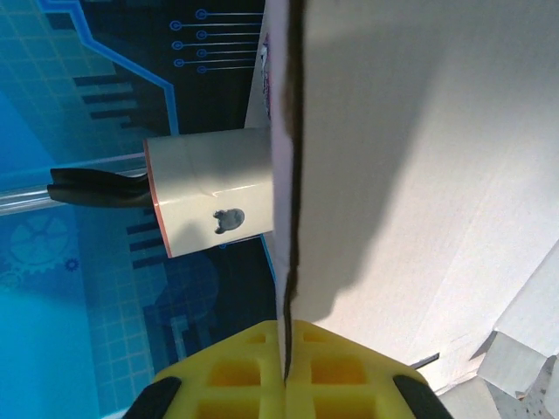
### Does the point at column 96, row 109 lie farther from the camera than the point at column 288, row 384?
Yep

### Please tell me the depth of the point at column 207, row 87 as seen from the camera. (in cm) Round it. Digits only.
66

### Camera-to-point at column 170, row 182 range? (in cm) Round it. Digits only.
39

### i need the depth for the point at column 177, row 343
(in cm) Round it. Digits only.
74

